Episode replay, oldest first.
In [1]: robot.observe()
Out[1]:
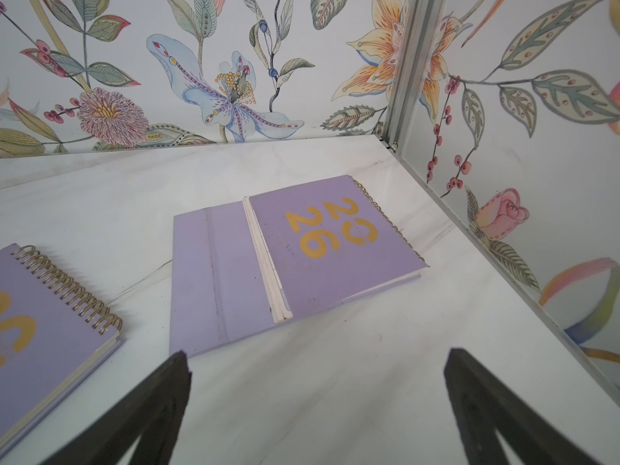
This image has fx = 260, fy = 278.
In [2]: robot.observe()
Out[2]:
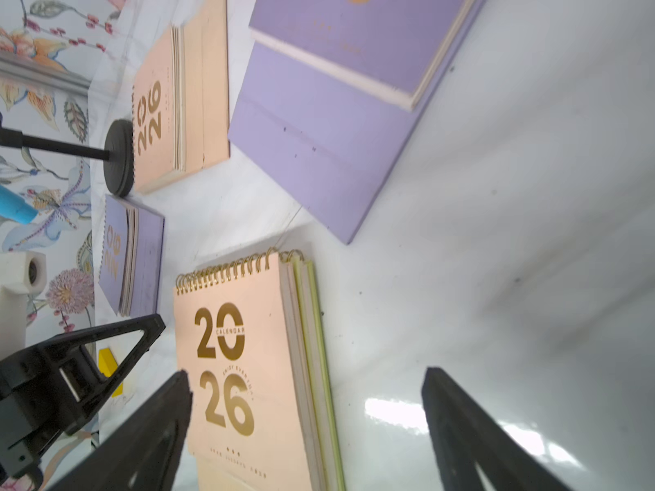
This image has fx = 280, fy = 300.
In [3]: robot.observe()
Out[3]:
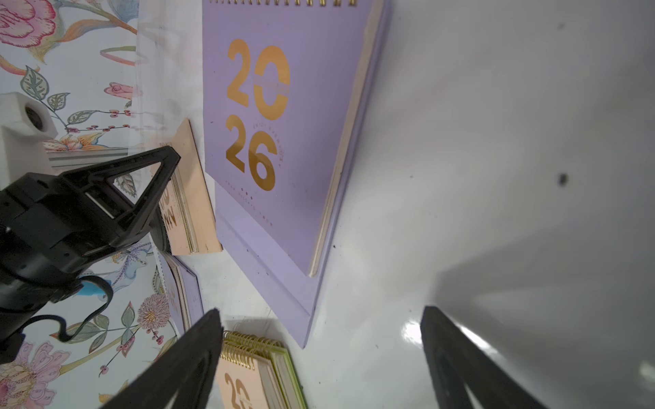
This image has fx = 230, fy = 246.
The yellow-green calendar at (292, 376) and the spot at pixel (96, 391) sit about 69.8 cm from each other.
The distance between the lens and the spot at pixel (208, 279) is 32.8 cm.
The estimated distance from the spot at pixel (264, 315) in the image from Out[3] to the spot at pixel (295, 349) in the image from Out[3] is 4.5 cm.
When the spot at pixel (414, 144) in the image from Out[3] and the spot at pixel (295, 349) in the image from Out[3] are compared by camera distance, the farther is the spot at pixel (295, 349) in the image from Out[3].
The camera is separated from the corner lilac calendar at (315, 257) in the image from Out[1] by 23.9 cm.
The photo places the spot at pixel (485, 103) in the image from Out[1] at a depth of 31.8 cm.
